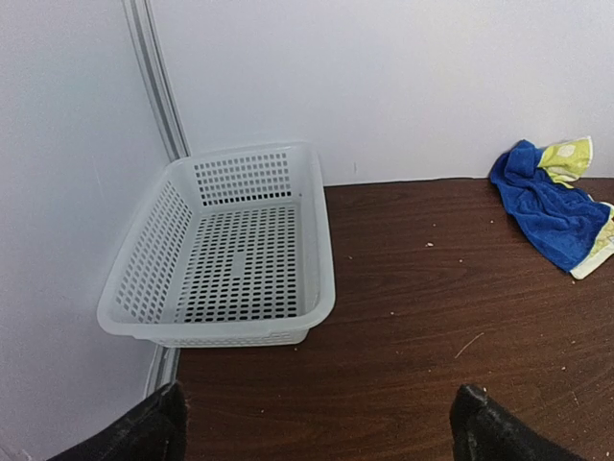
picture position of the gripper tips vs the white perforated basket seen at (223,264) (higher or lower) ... lower
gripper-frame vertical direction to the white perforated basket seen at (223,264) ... down
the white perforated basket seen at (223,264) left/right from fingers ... 14.4 cm left
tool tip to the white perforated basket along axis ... 35.1 cm
